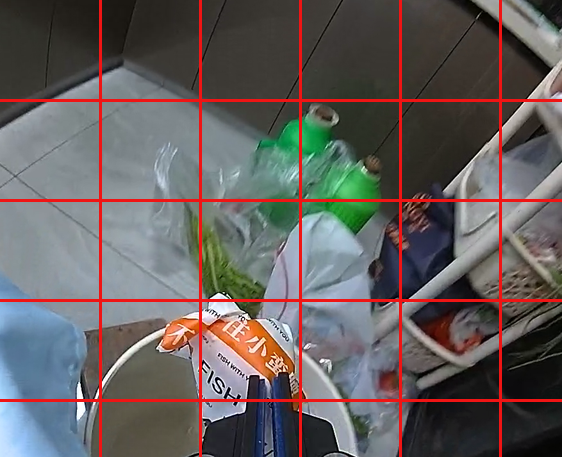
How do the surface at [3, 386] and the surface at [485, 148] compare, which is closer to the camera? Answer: surface at [3, 386]
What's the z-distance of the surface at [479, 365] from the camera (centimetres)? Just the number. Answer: 76.0
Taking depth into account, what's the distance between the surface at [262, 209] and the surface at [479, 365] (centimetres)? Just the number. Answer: 58.5
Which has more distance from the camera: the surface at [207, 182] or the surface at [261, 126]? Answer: surface at [261, 126]
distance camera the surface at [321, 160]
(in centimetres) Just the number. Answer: 78.0
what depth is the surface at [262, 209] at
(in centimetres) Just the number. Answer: 80.8
